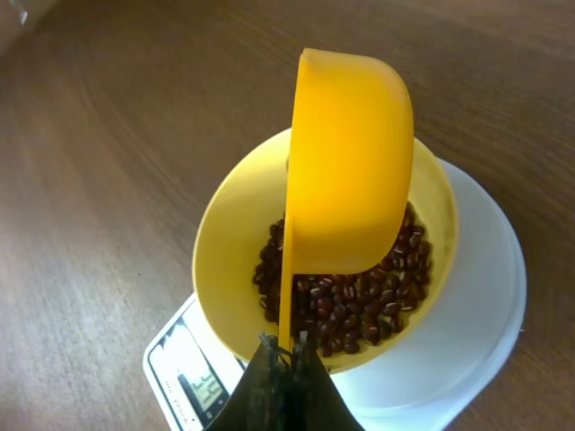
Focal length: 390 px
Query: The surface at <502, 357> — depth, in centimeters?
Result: 17.2 centimeters
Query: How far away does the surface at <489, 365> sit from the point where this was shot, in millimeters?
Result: 171 millimeters
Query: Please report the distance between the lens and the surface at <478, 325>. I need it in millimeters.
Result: 167 millimeters
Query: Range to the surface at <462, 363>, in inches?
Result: 6.4 inches
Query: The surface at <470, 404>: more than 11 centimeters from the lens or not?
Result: yes
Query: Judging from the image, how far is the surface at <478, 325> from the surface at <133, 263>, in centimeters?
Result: 26.4 centimeters
